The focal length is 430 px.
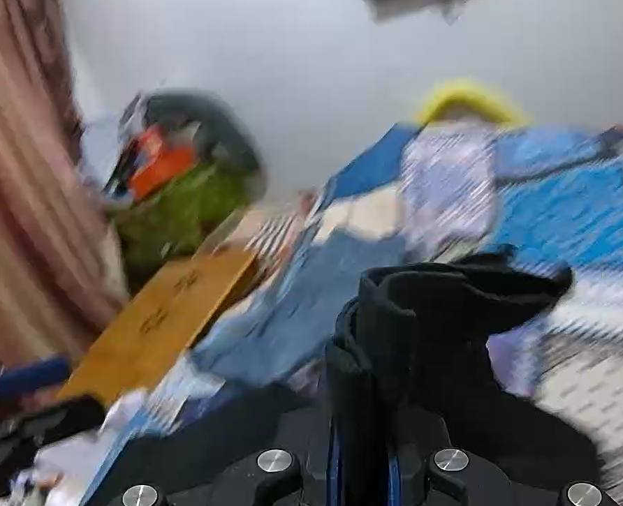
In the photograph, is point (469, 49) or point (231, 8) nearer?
point (469, 49)

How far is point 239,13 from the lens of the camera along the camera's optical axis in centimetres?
155.7

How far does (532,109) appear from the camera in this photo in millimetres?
1357

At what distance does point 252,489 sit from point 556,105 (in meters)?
1.628

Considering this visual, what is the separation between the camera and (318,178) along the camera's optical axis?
185.0 centimetres

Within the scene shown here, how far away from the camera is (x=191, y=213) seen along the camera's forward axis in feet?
5.440

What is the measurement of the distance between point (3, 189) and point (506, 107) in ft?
6.567

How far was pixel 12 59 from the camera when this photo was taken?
151.1 cm

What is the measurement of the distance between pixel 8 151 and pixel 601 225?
1.984m

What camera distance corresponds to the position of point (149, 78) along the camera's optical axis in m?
1.869

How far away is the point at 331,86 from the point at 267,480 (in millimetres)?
1685

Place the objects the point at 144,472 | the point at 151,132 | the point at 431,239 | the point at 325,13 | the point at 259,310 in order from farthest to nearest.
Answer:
the point at 151,132
the point at 325,13
the point at 259,310
the point at 431,239
the point at 144,472

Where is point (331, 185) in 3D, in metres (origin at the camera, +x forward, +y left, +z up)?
(0.937, -0.042, 0.147)

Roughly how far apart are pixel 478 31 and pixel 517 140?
2.690ft

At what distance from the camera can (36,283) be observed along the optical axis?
1.488m

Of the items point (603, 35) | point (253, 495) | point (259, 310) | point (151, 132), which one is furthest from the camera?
point (151, 132)

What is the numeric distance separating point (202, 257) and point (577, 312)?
907mm

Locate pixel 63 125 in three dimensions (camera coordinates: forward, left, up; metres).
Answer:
(1.825, 1.239, 0.636)

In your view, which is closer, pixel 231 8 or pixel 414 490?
pixel 414 490

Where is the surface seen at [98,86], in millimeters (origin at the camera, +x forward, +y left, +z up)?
(2002, 1164, 897)

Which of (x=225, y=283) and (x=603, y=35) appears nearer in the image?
(x=225, y=283)

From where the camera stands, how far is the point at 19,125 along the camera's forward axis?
1513mm

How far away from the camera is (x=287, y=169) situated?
1.882 m
